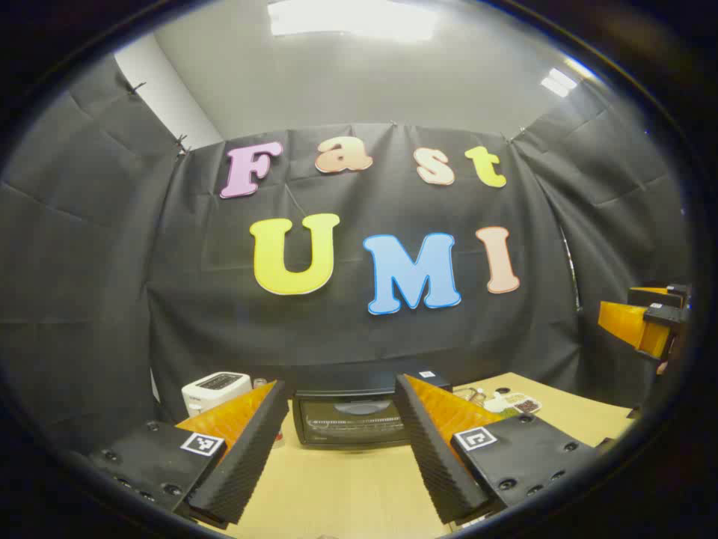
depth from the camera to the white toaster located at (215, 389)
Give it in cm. Close to 46.7 cm.
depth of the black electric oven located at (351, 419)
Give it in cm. Close to 44.6 cm.
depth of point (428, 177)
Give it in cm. Close to 102.7 cm.
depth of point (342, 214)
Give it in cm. Close to 95.1 cm.
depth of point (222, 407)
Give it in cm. Close to 9.3 cm.
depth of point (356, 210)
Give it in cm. Close to 96.0 cm.
